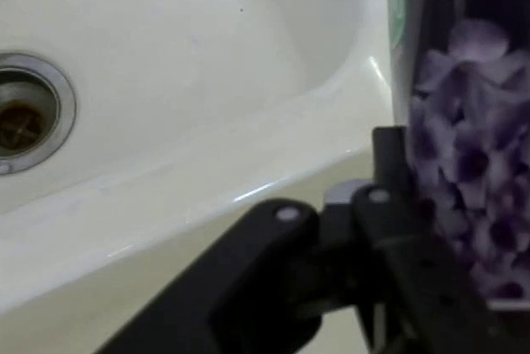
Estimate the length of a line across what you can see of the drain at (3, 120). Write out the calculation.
Physical span ≈ 10.8 cm
Edges: (3, 54), (3, 174)
Span in the image = 174 − 54 = 120 px
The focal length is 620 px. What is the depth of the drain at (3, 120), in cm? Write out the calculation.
Depth = focal length × physical span ÷ span in the image = 620 × 10.8 ÷ 120 = 55.8 cm
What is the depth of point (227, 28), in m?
0.603
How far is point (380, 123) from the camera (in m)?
0.438
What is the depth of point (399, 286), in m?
0.093
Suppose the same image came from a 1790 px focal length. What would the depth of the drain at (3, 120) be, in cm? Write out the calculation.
Depth = focal length × physical span ÷ span in the image = 1790 × 10.8 ÷ 120 = 161.1 cm
